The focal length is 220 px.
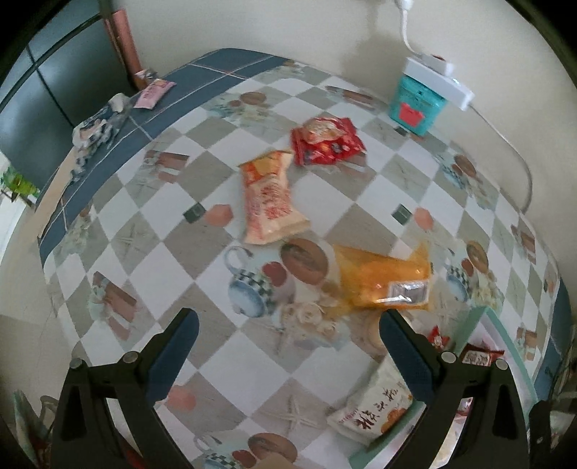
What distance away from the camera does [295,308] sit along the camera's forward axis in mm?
202

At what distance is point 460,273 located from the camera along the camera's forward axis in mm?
212

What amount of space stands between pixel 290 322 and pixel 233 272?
0.240 ft

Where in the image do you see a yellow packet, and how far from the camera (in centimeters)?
(387, 277), 16.6 centimeters

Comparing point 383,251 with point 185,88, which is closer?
point 383,251

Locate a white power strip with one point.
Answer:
(437, 82)

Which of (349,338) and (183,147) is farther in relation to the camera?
(183,147)

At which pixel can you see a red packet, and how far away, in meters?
[327, 141], 0.246 meters

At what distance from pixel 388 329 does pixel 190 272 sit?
19.1 centimetres

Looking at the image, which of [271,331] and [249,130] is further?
[249,130]

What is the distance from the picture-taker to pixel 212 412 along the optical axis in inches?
6.41

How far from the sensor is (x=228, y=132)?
0.935ft

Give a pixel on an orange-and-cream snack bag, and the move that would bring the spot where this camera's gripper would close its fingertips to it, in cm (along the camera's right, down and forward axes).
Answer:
(268, 200), offset (-1.7, -7.8, 7.0)

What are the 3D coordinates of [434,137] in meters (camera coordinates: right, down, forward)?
(0.265, -0.199, 0.298)

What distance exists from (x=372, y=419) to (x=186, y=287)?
22.2 cm

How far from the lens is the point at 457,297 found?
202mm

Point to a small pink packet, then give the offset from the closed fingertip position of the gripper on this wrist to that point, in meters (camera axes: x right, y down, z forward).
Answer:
(153, 94), offset (-0.273, -0.349, 0.178)

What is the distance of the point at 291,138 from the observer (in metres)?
0.279

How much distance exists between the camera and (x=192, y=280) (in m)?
0.211

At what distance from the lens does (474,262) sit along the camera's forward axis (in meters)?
0.216

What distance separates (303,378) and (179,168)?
292mm

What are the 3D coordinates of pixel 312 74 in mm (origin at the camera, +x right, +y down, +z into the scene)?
(51, -359, 352)
